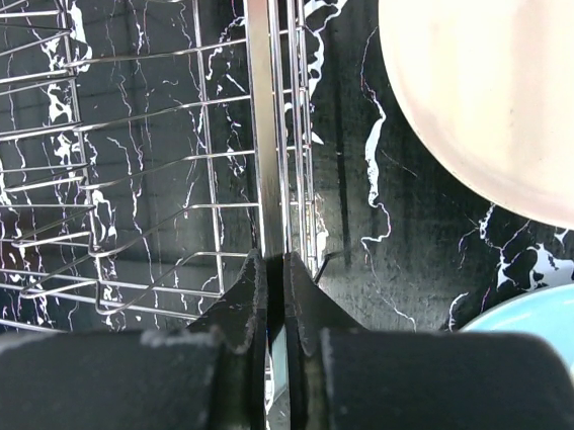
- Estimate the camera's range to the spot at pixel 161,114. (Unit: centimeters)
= 27.7
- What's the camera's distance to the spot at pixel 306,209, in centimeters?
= 24.2
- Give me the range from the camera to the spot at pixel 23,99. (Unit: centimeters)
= 33.7
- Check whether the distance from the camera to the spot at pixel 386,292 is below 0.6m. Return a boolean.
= true
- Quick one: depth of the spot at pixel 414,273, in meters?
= 0.221
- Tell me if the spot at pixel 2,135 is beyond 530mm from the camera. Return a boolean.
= false
